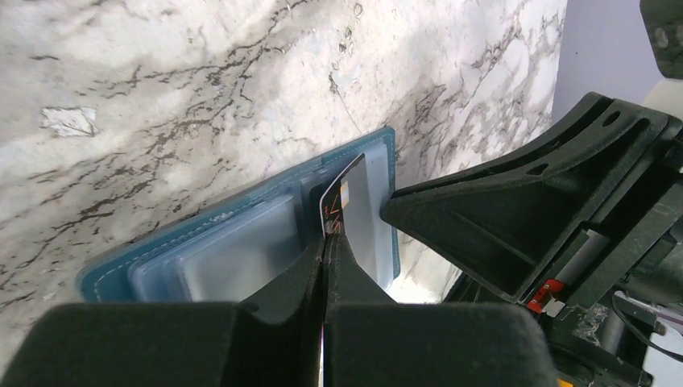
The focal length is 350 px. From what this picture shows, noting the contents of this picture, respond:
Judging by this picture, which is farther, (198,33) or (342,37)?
(342,37)

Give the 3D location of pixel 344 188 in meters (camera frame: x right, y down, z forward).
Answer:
(0.000, -0.005, 0.166)

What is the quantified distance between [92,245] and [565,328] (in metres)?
0.35

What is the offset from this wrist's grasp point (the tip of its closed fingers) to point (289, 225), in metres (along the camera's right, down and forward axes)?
(-0.017, -0.007, 0.003)

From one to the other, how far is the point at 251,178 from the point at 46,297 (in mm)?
72

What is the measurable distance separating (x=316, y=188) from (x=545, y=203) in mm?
107

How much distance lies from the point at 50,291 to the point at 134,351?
0.09 m

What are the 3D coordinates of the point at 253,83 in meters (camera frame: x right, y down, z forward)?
(-0.034, -0.042, 0.127)

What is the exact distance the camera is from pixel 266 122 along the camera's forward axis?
0.446 ft

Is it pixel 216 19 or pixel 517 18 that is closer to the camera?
pixel 216 19

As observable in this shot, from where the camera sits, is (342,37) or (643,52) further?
(643,52)

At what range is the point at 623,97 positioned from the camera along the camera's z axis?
455mm

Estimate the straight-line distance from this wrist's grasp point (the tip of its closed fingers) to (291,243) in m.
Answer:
0.02

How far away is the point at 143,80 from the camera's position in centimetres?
10.0

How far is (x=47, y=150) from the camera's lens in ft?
0.29

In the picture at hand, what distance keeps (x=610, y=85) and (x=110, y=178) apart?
0.57 m

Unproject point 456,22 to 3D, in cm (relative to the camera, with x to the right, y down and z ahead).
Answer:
(7.2, -11.4, 22.5)

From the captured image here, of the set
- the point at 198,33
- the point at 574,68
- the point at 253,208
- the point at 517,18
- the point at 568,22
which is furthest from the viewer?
the point at 574,68

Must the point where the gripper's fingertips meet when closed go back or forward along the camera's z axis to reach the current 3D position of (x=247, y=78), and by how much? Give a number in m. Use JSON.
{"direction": "back", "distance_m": 0.024}

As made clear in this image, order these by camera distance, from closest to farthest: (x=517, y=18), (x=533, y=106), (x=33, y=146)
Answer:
(x=33, y=146)
(x=517, y=18)
(x=533, y=106)

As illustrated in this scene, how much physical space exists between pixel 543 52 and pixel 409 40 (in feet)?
0.90

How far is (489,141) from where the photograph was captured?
12.82 inches

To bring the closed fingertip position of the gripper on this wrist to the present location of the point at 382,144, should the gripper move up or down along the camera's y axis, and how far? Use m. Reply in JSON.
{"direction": "up", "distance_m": 0.047}

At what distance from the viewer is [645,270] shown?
149mm

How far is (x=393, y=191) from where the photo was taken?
0.683 ft

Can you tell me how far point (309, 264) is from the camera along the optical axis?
0.349 ft

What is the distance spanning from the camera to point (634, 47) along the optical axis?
0.42 m
